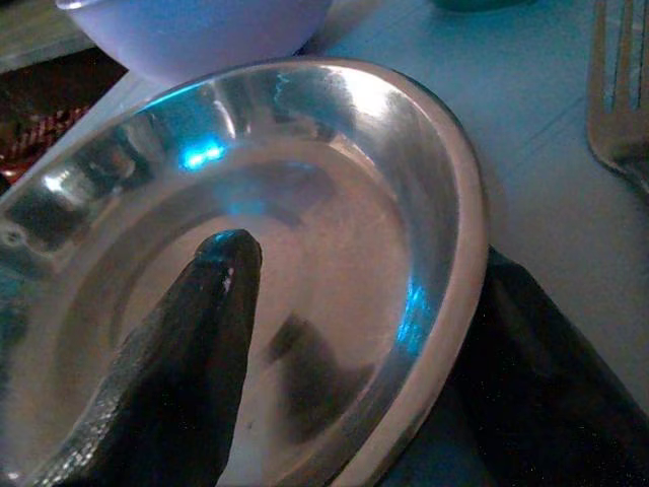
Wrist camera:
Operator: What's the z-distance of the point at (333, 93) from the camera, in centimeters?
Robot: 13.6 cm
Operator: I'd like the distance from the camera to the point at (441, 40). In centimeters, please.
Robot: 16.9 cm
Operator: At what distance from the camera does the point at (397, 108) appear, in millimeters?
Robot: 113 mm
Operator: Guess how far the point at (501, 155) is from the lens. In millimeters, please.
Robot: 117 mm
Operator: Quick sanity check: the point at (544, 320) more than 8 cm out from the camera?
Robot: no
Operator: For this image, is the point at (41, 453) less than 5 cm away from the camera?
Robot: no
